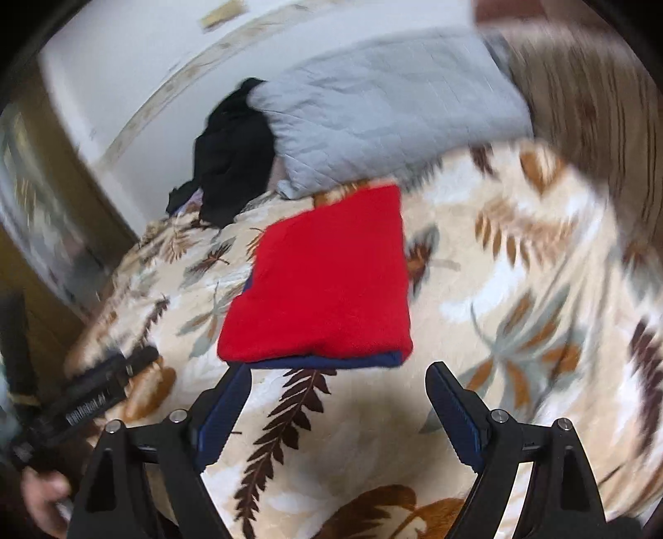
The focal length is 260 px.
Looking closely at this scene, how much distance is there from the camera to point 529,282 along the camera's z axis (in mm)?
209

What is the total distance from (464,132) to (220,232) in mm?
593

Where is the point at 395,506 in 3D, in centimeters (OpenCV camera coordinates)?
(4.4, 15.6, 13.2)

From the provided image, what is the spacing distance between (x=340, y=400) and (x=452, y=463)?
111 mm

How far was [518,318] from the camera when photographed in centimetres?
19.1

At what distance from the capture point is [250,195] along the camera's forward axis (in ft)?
2.01

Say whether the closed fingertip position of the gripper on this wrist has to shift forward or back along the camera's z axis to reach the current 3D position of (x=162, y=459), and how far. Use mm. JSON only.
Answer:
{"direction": "back", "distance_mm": 81}

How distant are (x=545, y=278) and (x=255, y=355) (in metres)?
0.31

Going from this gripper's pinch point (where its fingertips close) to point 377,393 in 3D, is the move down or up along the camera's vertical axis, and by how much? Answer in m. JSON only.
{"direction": "down", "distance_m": 0.050}

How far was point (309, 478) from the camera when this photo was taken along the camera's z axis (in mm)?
164

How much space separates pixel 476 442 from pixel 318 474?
153 millimetres

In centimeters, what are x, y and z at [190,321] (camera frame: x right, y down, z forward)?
(-24.1, 4.9, 37.2)

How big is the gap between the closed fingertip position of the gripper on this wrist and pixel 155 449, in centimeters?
9.6

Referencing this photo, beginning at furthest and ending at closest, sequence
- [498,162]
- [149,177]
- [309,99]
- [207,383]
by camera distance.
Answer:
[149,177] → [309,99] → [498,162] → [207,383]

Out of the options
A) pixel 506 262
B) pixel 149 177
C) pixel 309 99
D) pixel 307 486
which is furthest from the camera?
pixel 149 177

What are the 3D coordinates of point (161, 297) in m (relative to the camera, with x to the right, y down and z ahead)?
(-0.389, 0.014, 0.474)

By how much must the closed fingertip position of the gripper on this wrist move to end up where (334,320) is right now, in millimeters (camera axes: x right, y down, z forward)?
(-2, -12, 92)

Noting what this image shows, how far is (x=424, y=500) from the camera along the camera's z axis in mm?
128

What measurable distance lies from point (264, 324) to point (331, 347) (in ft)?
0.25

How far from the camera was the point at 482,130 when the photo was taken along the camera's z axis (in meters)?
0.36

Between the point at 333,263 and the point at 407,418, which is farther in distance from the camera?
the point at 333,263

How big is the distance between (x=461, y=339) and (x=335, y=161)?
37.6cm

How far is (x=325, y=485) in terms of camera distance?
0.16 m

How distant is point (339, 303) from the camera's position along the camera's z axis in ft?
0.76

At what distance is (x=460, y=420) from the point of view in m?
0.08

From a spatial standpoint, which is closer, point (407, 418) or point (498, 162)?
point (407, 418)

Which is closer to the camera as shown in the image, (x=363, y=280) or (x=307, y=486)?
(x=307, y=486)
